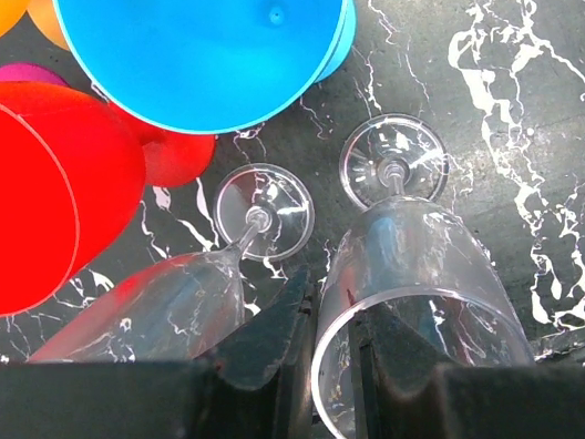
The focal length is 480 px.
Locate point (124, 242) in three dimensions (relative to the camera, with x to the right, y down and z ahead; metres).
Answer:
(-0.120, 0.016, 0.358)

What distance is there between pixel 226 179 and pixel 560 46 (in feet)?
0.728

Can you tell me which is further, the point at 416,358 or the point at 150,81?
the point at 150,81

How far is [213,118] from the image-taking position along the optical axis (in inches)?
6.22

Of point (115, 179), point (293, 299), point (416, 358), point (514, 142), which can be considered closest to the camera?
point (416, 358)

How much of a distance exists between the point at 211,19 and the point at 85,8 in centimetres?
7.6

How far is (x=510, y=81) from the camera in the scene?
27.6 cm

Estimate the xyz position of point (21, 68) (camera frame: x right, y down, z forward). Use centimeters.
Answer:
(-17.5, -9.8, 32.9)

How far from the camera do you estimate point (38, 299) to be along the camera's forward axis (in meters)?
0.182

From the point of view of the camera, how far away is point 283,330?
0.095 meters

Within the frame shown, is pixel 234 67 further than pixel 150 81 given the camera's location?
Yes

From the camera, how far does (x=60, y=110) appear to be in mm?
180

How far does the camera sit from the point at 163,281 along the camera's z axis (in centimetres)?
18.1

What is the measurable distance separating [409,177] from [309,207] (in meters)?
0.069

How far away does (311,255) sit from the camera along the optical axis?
1.098ft

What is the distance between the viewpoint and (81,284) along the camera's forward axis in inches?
14.81

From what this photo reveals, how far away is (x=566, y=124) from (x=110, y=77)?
255 mm
